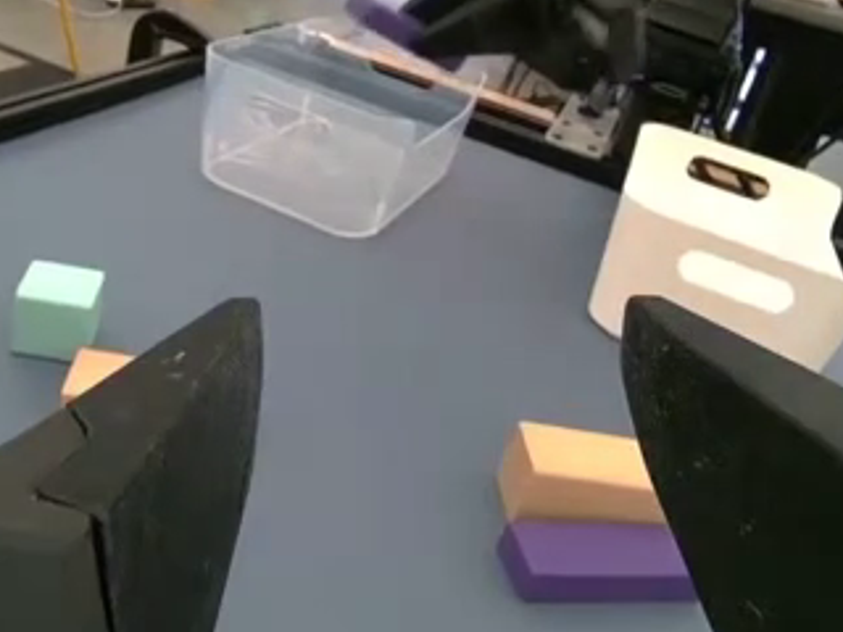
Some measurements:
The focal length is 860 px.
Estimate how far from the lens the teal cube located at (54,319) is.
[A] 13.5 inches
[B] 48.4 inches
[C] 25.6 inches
A

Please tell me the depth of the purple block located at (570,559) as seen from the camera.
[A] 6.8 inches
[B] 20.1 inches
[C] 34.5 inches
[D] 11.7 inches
D

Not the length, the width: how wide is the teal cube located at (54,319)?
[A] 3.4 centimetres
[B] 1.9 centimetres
A

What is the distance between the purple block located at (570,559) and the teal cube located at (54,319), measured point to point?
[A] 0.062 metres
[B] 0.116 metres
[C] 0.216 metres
C

